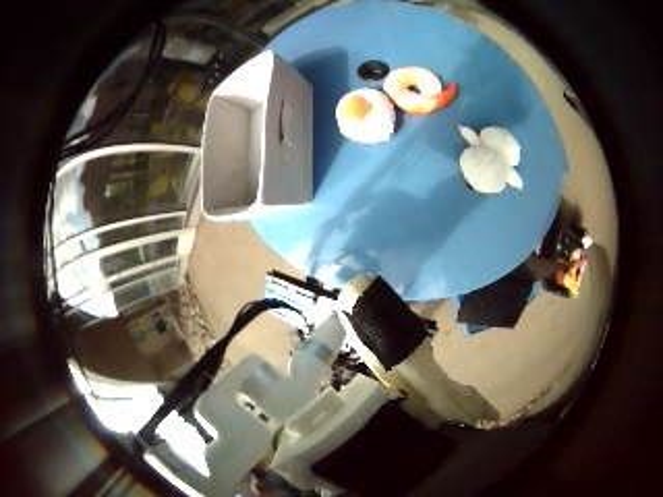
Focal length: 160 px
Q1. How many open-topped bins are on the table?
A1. Just one.

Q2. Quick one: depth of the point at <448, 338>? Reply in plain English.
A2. Along the camera's viewing axis, the point at <448, 338> is 98.4 centimeters out.

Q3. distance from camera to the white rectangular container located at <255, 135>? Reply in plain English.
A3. The white rectangular container located at <255, 135> lies at roughly 38.1 centimeters from the camera.

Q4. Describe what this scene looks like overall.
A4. A fisheye view looks down on a round blue surface in bright light. On it are a pale rectangular bin, a white item with an orange-yellow center, an orange and white ring-like item, a small dark round item and a white lumpy object. Part of a pale robotic gripper with black pieces and cables reaches in from the bottom.

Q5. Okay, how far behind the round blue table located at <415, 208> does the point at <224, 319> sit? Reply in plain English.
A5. From the viewpoint, the point at <224, 319> is farther than the round blue table located at <415, 208> by approximately 229.2 centimeters.

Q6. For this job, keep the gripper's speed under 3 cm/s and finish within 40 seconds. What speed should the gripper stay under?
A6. The gripper should stay under 3 cm/s.

